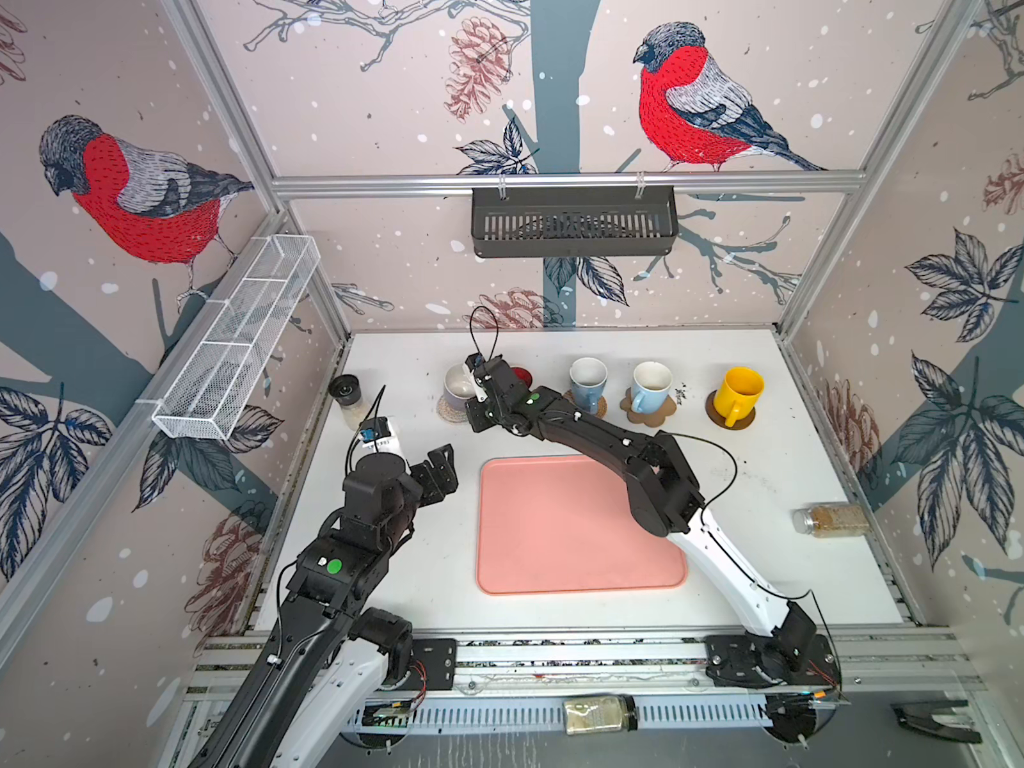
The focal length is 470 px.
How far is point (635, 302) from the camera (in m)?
1.225
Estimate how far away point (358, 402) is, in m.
0.985
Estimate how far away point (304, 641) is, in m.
0.459
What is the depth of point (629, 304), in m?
1.231
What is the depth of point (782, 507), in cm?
91.5
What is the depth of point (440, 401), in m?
1.090
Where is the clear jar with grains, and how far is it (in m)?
(820, 520), 0.855 m
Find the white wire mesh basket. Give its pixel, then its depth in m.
(198, 405), 0.703 m
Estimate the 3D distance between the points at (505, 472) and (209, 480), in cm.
52.1
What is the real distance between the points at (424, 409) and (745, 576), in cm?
73.0
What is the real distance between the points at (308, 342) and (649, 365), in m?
0.815
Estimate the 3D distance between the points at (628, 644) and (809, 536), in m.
0.392
